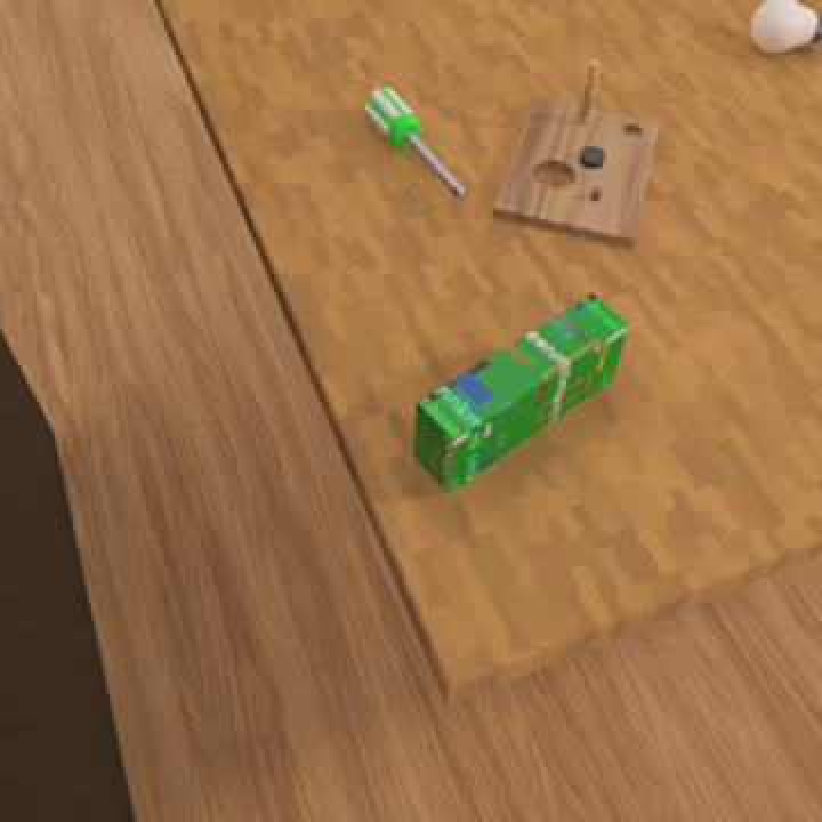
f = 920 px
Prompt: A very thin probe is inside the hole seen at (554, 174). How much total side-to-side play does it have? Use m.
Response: 0.033

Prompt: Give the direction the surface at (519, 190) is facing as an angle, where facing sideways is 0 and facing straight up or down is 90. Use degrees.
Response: 90

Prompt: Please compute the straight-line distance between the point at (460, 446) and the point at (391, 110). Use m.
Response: 0.320

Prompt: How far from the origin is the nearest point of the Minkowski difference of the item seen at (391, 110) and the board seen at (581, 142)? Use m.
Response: 0.021

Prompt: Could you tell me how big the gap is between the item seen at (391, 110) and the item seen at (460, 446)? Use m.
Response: 0.148

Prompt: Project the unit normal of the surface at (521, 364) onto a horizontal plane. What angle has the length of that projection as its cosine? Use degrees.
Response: 90

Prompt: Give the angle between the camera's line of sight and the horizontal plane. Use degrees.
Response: 54

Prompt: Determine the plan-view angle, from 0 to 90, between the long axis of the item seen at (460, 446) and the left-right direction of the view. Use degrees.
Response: 38

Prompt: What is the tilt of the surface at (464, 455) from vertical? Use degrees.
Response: 0

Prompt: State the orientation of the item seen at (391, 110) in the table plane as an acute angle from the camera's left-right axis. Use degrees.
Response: 60

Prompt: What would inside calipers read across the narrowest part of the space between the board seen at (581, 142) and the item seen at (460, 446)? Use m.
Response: 0.105

